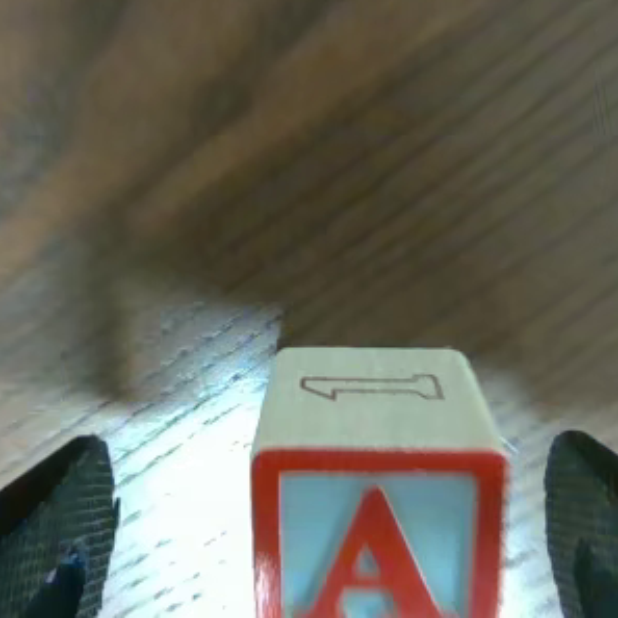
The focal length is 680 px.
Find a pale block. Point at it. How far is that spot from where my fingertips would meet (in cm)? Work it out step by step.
Where the fingertips would meet: pixel (318, 487), depth ~ 9.5 cm
Pale block: pixel (379, 458), depth ~ 7.5 cm
Forward = object depth - fingertip depth = 7.5 - 9.5 = -2.0 cm
Right of the fingertips ~ 0.7 cm
Down from the fingertips ~ -1.0 cm
Straight-line distance = sqrt(forward**2 + right**2 + down**2) = sqrt((-2.0)**2 + 0.7**2 + (-1.0)**2) = 2.3 cm
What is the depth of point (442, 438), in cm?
7.7
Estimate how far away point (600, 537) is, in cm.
7.5
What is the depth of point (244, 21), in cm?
9.4
